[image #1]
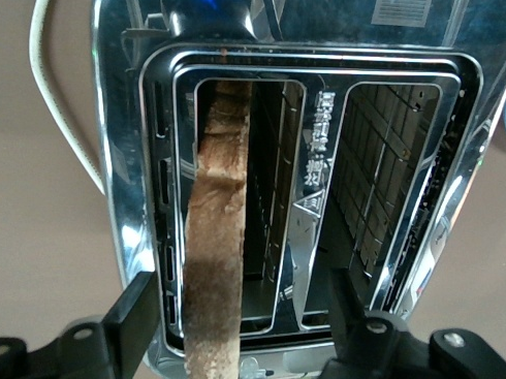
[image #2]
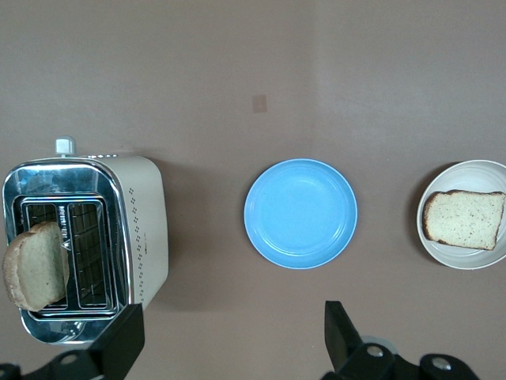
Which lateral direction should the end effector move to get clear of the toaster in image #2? right
